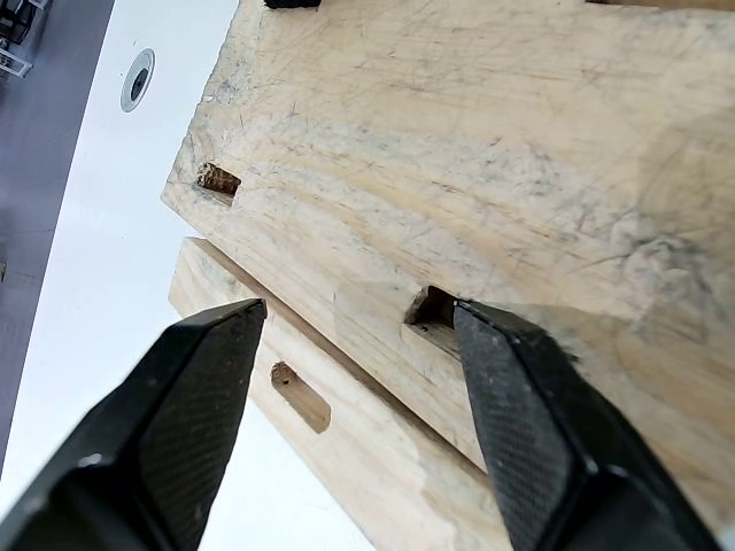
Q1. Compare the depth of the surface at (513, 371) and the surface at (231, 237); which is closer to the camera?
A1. Of the surface at (513, 371) and the surface at (231, 237), the lower depth value goes to the surface at (513, 371).

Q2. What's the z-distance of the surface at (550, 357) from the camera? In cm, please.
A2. The z-distance from the camera to the surface at (550, 357) is 6.4 cm.

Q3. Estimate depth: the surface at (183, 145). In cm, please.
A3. Looking through the camera, the surface at (183, 145) is about 18.4 cm away.

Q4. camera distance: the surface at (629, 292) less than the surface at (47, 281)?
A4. yep

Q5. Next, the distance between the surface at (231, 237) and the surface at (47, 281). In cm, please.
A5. From the surface at (231, 237) to the surface at (47, 281) it is 33.5 cm.

